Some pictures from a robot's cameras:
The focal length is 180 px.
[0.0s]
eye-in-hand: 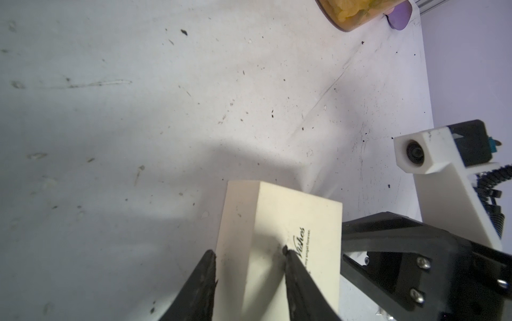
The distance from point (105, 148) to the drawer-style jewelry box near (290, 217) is 0.10 meters.
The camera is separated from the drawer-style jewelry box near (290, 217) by 0.10 meters.
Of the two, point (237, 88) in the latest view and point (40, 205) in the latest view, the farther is point (237, 88) in the latest view.
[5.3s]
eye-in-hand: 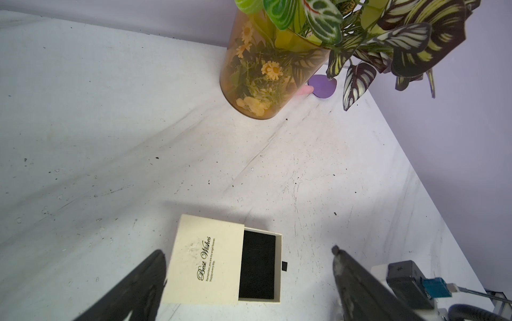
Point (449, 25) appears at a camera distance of 0.13 meters.
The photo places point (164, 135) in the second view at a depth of 0.27 meters.
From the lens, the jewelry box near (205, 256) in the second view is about 0.20 meters away.
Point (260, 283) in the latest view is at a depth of 0.22 meters.
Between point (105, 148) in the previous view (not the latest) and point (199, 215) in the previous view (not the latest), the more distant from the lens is point (199, 215) in the previous view (not the latest).
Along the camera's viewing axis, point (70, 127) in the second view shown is 0.23 meters out.
